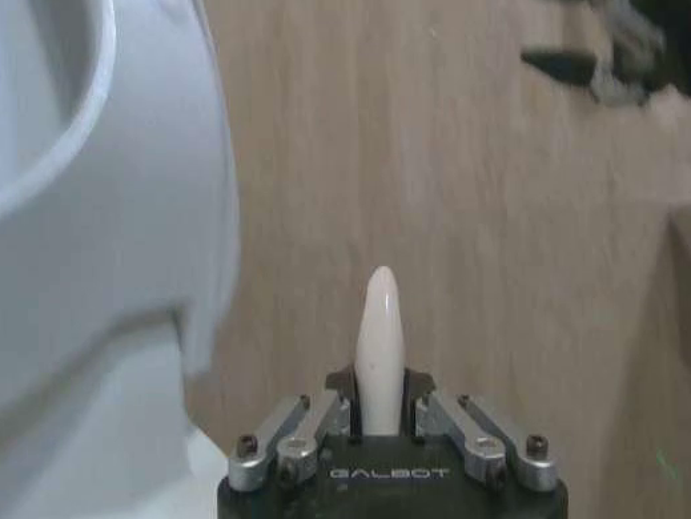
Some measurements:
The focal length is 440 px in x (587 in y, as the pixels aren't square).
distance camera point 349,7 ~52.1 cm
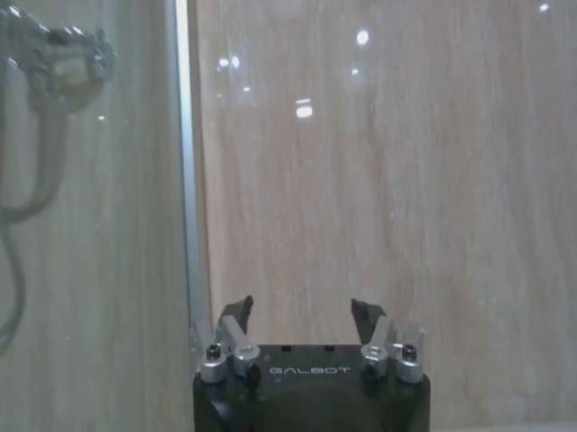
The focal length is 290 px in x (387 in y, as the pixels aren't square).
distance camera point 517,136 ~42.4 cm
